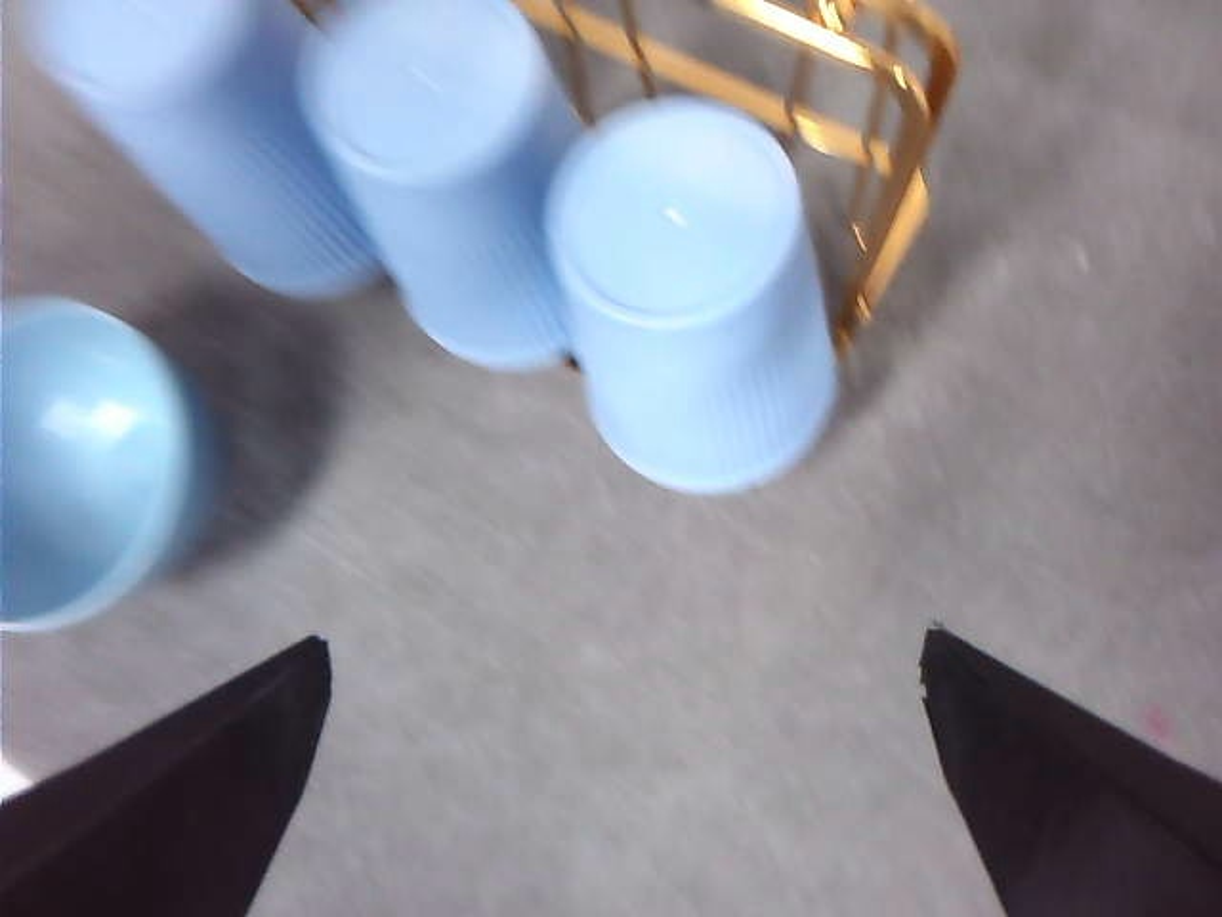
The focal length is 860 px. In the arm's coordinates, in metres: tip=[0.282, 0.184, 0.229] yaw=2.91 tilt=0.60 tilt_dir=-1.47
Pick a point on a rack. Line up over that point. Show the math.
Rack: pixel (898, 172)
Going straight down, the gripper lands at: (741, 640)
Offset right in the image ≈ 0.047 m
Offset up in the image ≈ 0.107 m
Image right, in the arm's axes = (cos(yaw), sin(yaw)) = (cos(2.91), sin(2.91)) = (-0.973, 0.230)
Image up, in the arm's axes = (-sin(yaw), cos(yaw)) = (-0.230, -0.973)
Move = offset right * image right + offset up * image up = 0.047 * (-0.973, 0.230) + 0.107 * (-0.230, -0.973) = (-0.070, -0.093) m
Goal = tip + move = (0.282, 0.184) + (-0.070, -0.093) = (0.212, 0.091) m
Length of the move = sqrt((-0.070)^2 + (-0.093)^2) = 0.116 m
Lined up before moving (within 0.02 m)? 0.116 >= 0.02, so no
